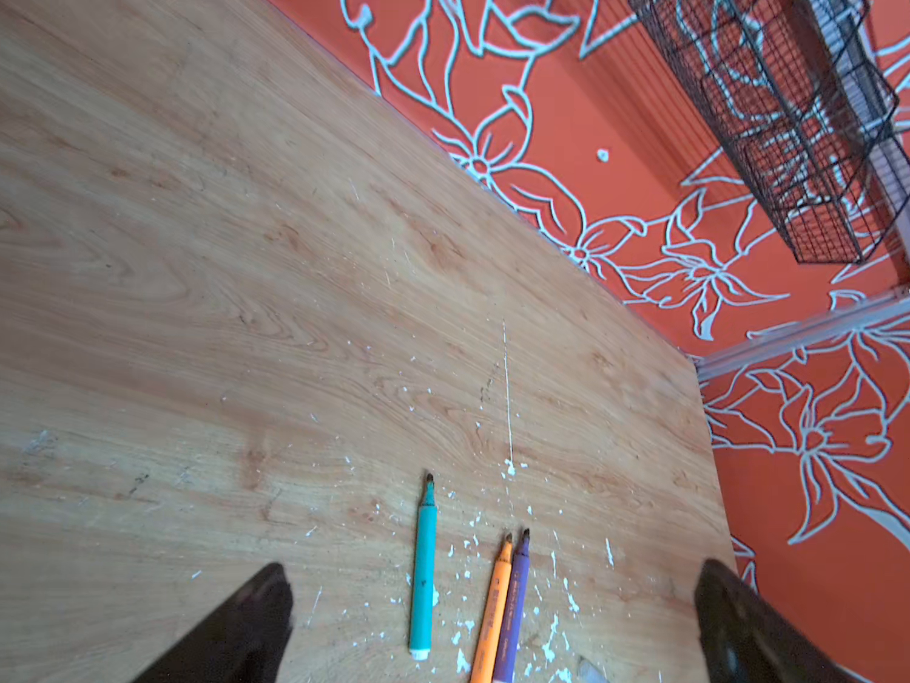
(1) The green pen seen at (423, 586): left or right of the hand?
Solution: Looks like left.
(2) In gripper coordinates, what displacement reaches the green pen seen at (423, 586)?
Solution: Move the gripper 4.6 centimetres to the left, 20.5 centimetres down and 14.4 centimetres forward.
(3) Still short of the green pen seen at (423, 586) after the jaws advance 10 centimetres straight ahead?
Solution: Yep
